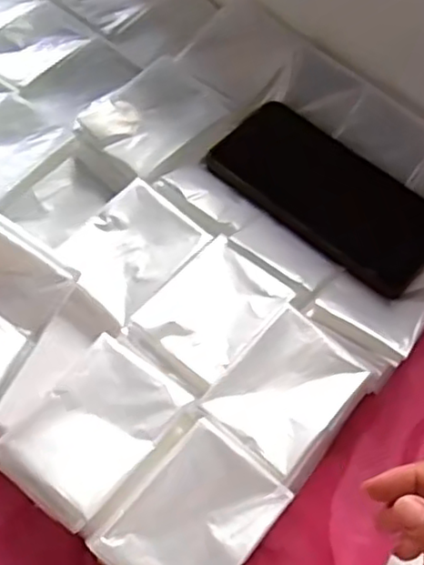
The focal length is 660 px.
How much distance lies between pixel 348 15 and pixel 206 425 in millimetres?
311

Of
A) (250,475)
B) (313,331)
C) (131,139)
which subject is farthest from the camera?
(131,139)

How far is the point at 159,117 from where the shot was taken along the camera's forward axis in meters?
0.469

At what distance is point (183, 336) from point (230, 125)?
176mm

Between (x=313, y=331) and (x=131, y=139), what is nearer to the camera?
(x=313, y=331)

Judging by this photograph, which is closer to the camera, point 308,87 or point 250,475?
point 250,475

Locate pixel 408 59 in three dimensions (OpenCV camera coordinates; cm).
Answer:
(13.5, -15.2, 46.0)

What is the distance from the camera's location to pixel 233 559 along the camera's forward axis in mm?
325

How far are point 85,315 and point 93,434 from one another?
0.083m

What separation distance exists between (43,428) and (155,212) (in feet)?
0.500

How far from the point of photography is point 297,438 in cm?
35.2

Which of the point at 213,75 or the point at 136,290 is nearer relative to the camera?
the point at 136,290

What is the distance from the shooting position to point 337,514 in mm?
383

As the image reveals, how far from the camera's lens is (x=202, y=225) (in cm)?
42.5

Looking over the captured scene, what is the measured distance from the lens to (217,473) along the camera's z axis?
33.8 centimetres

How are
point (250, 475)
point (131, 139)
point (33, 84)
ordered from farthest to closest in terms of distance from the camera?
point (33, 84), point (131, 139), point (250, 475)

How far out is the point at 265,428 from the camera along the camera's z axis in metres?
0.354

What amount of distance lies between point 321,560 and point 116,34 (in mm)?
418

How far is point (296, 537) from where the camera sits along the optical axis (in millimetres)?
378

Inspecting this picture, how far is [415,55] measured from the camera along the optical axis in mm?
455

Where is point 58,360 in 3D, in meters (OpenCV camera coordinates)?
(-0.090, 0.047, 0.399)

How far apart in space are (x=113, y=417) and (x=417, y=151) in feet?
0.889

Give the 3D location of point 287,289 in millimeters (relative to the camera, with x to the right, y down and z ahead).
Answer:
(45, 5, 396)
